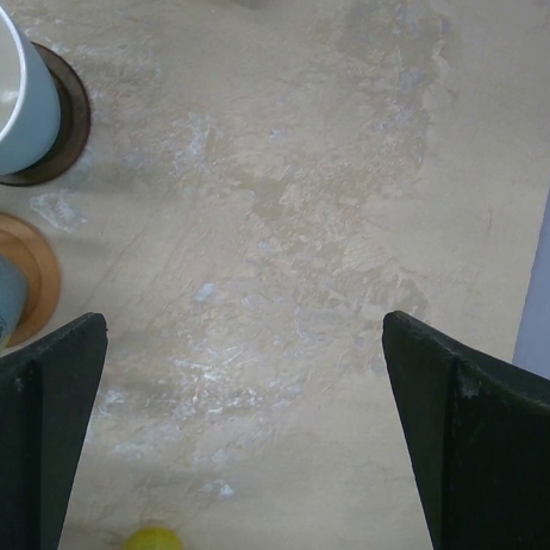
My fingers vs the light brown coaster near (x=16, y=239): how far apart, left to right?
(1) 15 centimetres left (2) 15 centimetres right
1
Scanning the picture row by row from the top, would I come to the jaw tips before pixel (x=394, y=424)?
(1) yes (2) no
1
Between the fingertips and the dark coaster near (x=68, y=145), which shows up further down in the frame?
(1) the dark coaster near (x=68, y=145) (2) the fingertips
2
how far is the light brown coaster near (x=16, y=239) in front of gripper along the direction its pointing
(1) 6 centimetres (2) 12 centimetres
2
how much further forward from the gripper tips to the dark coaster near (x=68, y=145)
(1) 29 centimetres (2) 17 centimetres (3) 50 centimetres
2
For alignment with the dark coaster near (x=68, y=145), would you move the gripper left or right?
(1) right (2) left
2
